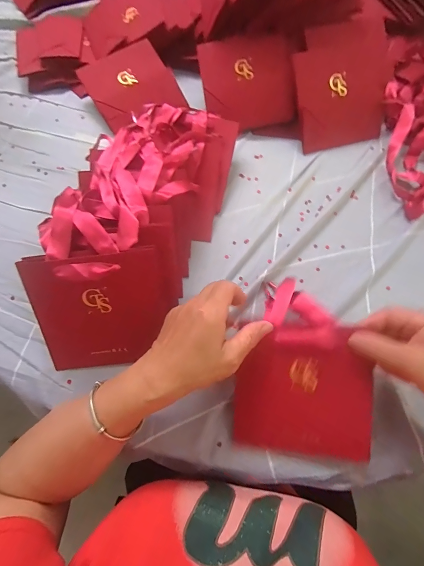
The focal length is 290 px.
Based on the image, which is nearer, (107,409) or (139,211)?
(107,409)

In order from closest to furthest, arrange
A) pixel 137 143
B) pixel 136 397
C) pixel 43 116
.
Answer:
pixel 136 397 → pixel 137 143 → pixel 43 116

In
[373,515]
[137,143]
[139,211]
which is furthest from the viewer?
[373,515]

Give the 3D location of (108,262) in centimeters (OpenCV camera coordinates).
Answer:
(-10.4, -2.1, 29.2)

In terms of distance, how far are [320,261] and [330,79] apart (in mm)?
299

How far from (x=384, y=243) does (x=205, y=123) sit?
0.310 metres

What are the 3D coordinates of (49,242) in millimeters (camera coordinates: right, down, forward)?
(-166, -41, 295)

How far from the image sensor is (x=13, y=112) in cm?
52.0

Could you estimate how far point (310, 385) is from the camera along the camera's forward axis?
0.965 ft

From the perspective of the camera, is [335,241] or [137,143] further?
[335,241]

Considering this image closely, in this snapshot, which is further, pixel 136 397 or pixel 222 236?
pixel 222 236

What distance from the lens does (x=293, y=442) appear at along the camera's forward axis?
0.302m

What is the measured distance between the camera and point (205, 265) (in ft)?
1.304

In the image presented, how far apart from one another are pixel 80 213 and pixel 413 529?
4.910 ft

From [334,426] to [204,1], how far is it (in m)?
0.723

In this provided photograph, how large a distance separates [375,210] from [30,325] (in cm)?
51.2

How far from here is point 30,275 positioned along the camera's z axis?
29.5 cm

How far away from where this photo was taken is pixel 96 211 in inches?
13.12

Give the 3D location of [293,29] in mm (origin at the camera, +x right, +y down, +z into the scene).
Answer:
(128, -397, 454)

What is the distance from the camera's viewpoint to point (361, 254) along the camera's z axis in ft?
1.324

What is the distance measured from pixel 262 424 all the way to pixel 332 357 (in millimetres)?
101

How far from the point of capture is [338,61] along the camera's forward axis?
45.9 cm

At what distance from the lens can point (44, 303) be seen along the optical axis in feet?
1.013
